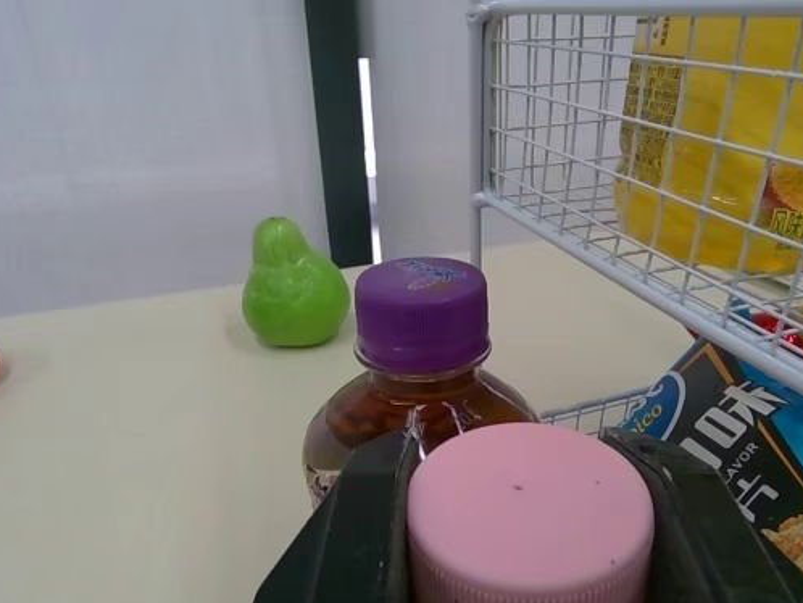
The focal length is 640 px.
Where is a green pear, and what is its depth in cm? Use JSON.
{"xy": [295, 286], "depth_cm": 42.3}
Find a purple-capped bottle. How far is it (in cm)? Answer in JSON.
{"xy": [423, 316], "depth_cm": 13.0}
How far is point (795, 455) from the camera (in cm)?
16.8
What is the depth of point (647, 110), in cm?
16.3
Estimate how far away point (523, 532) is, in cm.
7.3
